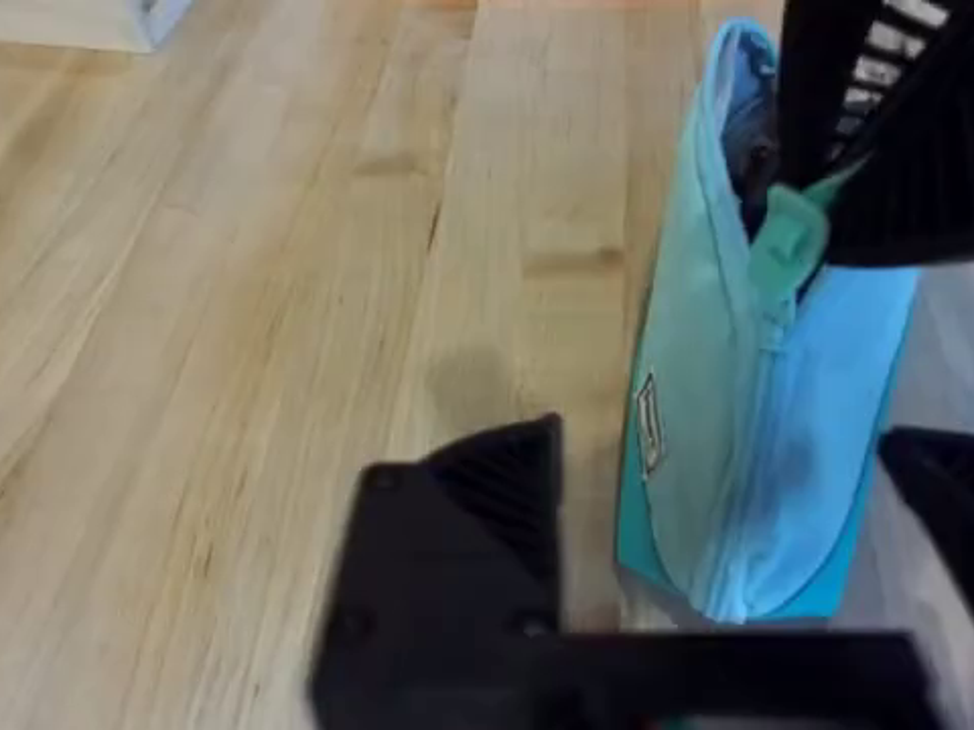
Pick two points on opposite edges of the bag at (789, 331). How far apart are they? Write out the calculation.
True size: about 8.1 cm
Edges: (651, 303), (897, 354)
Apparent size = sqrt((897 - 651)^2 + (354 - 303)^2) = 251 px
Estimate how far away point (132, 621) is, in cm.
25.5
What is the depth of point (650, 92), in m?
0.408
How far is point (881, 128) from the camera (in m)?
0.140
